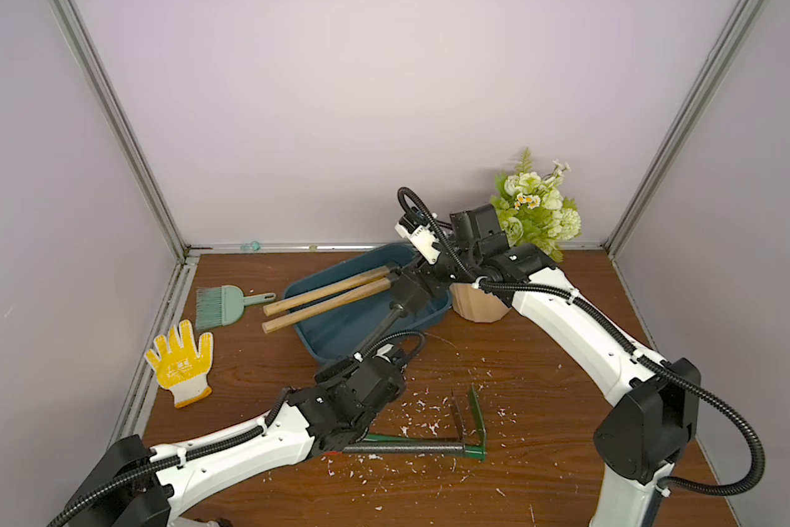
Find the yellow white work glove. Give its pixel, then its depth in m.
(183, 369), 1.004 m
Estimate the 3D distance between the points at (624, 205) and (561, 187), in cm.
39.5
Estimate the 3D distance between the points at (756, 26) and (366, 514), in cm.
110.9
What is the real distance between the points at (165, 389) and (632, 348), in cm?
88.1
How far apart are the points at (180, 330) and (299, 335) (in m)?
0.313
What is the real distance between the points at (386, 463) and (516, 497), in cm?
24.5
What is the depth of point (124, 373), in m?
1.046
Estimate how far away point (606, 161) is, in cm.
106.7
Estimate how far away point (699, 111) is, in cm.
92.5
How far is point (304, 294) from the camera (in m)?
1.039
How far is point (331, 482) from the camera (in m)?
0.853
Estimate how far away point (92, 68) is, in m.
0.867
